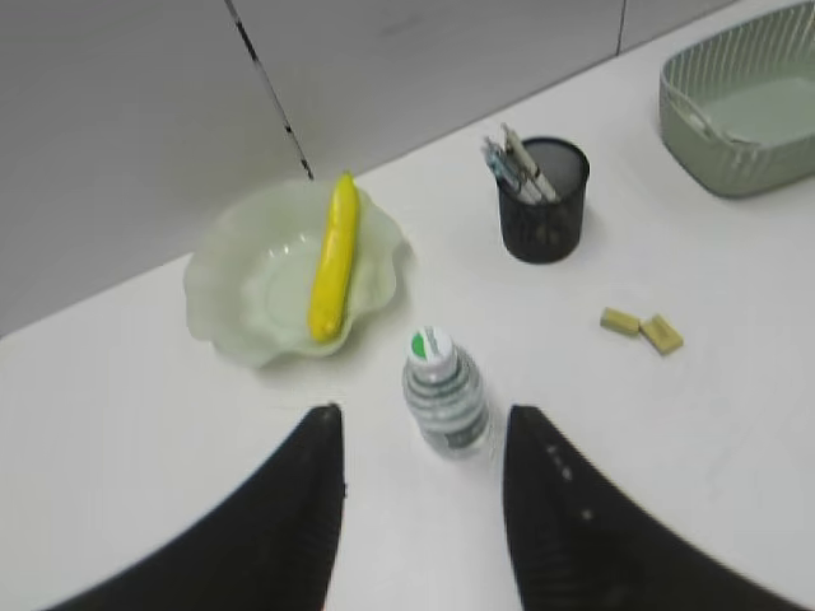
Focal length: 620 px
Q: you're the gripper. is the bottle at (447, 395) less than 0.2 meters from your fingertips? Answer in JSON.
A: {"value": false}
